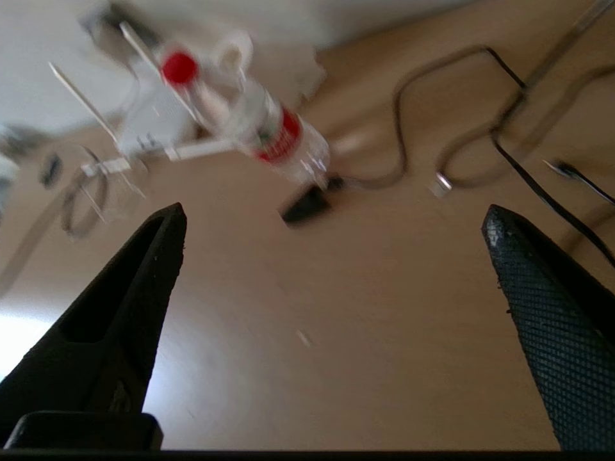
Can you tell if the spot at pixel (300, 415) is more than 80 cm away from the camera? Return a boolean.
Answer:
false
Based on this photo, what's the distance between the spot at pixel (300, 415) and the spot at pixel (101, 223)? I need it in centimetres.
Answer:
Around 55.7 cm.
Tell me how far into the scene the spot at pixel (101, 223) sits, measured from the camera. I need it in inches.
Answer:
Roughly 30.3 in.
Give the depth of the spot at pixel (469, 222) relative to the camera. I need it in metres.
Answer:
Its depth is about 0.378 m.
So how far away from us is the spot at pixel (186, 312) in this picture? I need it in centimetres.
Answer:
That's 56.5 cm.
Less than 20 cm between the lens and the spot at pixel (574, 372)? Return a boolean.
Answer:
true
